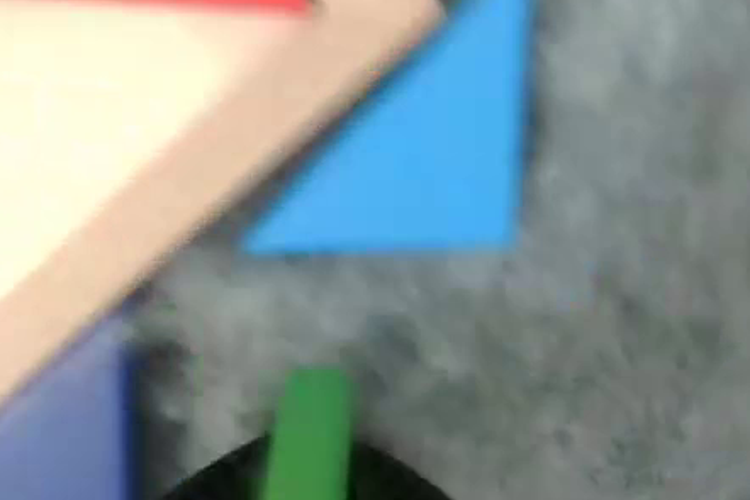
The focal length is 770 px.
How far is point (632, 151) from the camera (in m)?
0.097
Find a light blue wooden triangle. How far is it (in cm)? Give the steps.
Pixel: (416, 173)
Edge pixels: (375, 92), (513, 228)
Size in the image = √((513 − 375)² + (228 − 92)²) = 194 px
Real size ≈ 2.3 cm
Distance = focal length × real size ÷ size in the image = 770 × 2.3 ÷ 194 = 9.1 cm
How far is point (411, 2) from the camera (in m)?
0.083
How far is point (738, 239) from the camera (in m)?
0.101
